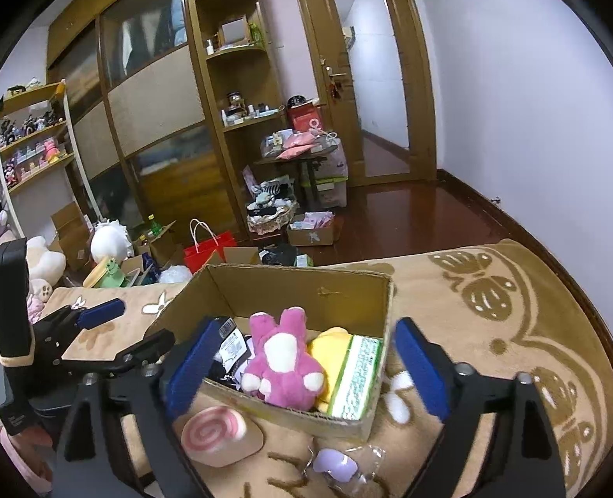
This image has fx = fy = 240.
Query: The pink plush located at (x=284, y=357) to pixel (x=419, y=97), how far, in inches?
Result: 79.2
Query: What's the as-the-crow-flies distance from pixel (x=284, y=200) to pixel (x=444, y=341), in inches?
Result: 46.7
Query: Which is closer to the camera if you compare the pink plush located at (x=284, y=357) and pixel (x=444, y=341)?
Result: pink plush located at (x=284, y=357)
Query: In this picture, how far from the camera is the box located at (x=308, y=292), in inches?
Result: 10.7
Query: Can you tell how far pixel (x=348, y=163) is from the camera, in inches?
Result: 70.8
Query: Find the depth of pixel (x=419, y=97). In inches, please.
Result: 57.4
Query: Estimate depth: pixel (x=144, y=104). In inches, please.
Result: 37.8
